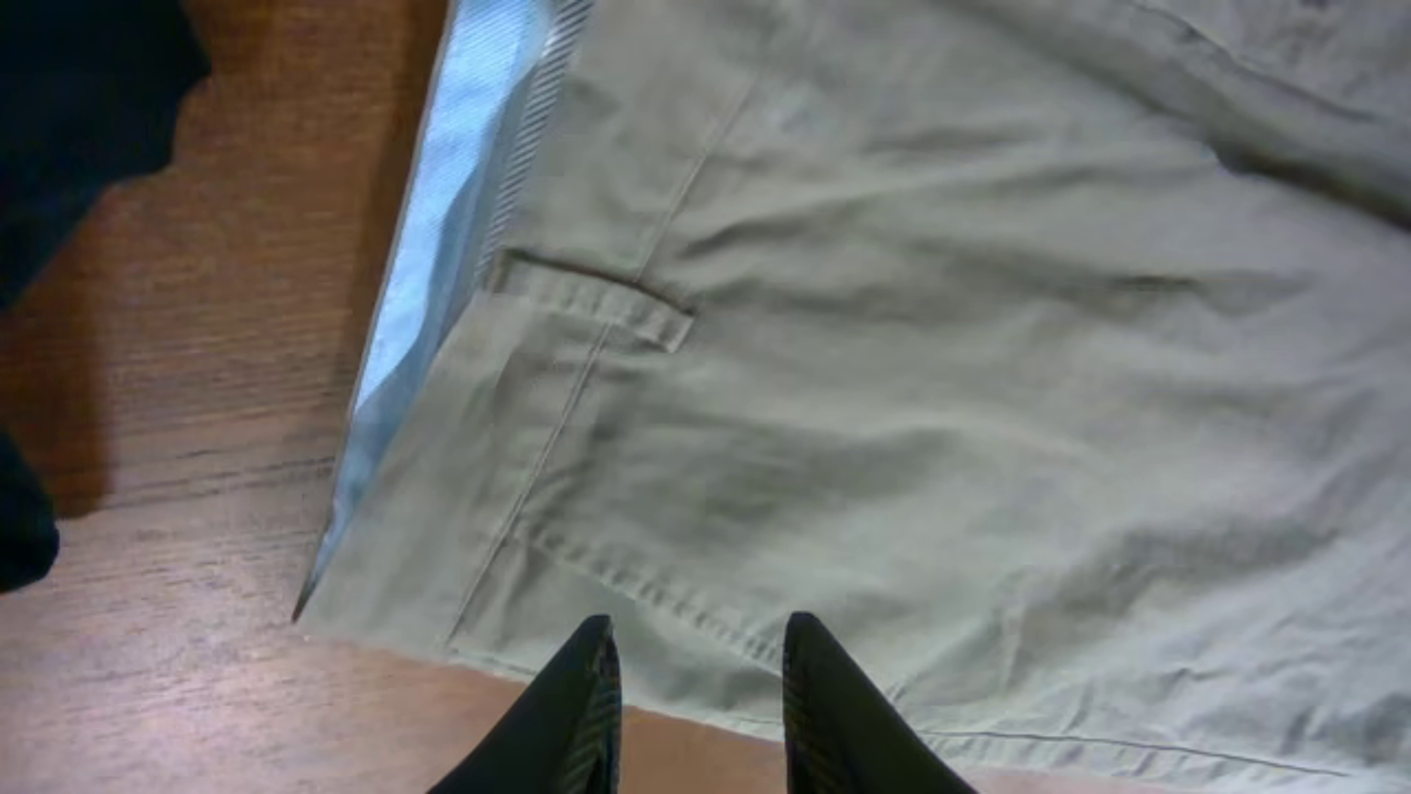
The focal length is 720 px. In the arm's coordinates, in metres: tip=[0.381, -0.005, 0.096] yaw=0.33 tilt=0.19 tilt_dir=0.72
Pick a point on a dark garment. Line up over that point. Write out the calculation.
Dark garment: at (65, 89)
Where the gripper would land: (636, 374)
Gap right in the picture ≈ -0.104 m
Gap up in the picture ≈ 0.069 m
Picture right, in the arm's axes = (cos(yaw), sin(yaw)) = (cos(0.33), sin(0.33)) = (0.946, 0.324)
Picture up, in the arm's axes = (-sin(yaw), cos(yaw)) = (-0.324, 0.946)
Move = gap right · picture right + gap up · picture up = -0.104 · (0.946, 0.324) + 0.069 · (-0.324, 0.946) = (-0.121, 0.032) m
Goal = tip + move = (0.381, -0.005) + (-0.121, 0.032) = (0.260, 0.027) m
Distance to move = √((-0.121)² + 0.032²) = 0.125 m
Lined up before moving (within 0.02 m)? 0.125 ≥ 0.02, so no
